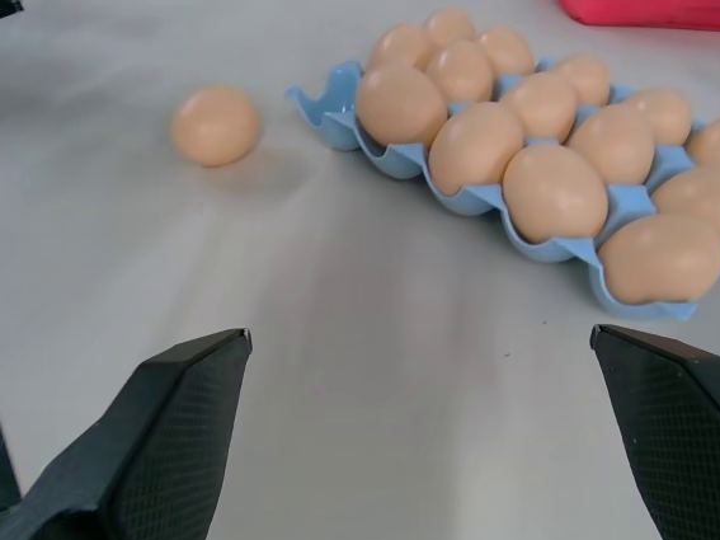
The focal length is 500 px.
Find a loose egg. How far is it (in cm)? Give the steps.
Position in the image: (215, 125)
Edge pixels: (181, 152), (250, 101)
Size in pixels = √((250 - 181)² + (152 - 101)²) = 86 px
Real size ≈ 4.8 cm
Depth = focal length · real size / size in pixels = 500 · 4.8 / 86 = 27.9 cm
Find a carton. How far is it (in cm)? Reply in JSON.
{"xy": [559, 249], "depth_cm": 21.7}
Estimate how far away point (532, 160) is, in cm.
22.0
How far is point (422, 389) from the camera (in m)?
0.197
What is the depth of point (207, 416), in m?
0.079
